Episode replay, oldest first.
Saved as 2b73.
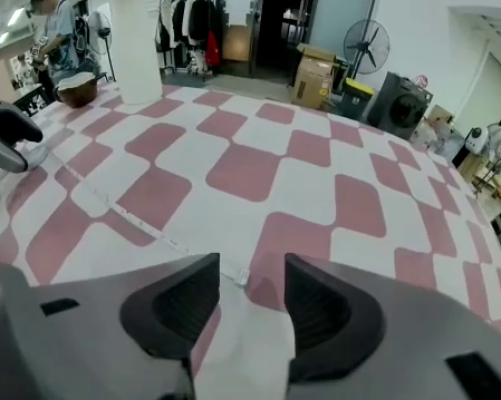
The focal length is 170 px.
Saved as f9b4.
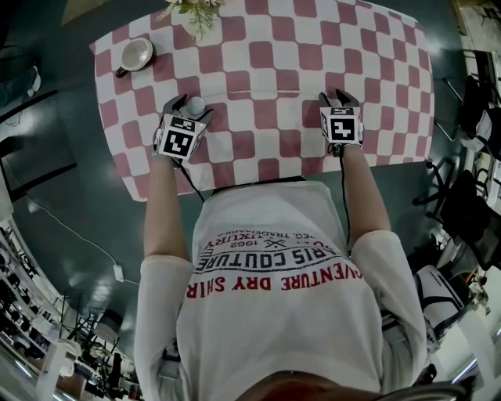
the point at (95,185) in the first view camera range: 0.16 m.
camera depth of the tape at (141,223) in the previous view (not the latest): 0.14 m.
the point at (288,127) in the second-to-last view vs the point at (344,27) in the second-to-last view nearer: The point at (288,127) in the second-to-last view.
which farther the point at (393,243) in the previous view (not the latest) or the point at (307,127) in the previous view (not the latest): The point at (307,127) in the previous view (not the latest).
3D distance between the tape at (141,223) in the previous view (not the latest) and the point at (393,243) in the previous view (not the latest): 0.25 m.
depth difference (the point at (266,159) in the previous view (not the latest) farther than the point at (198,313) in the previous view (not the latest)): 0.12 m.
